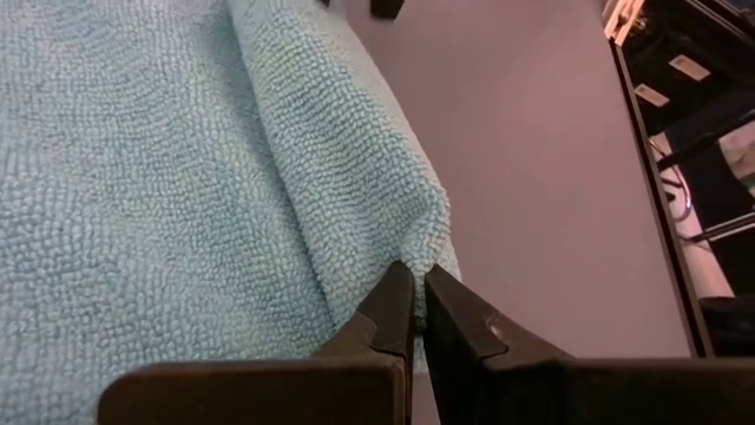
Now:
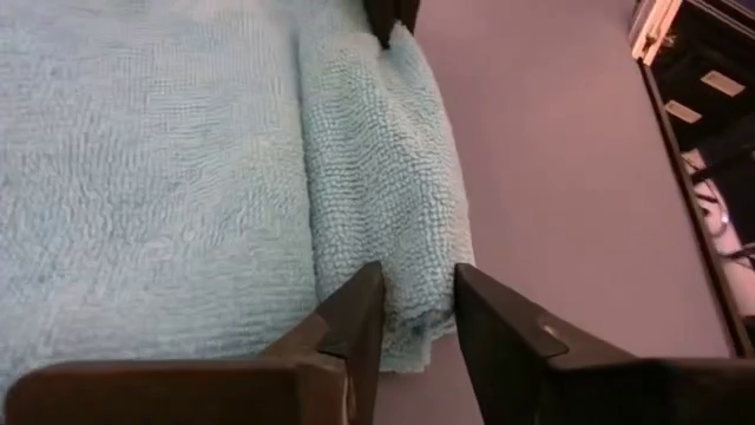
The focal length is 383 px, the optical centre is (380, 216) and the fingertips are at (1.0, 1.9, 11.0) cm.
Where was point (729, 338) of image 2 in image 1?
[688, 328]
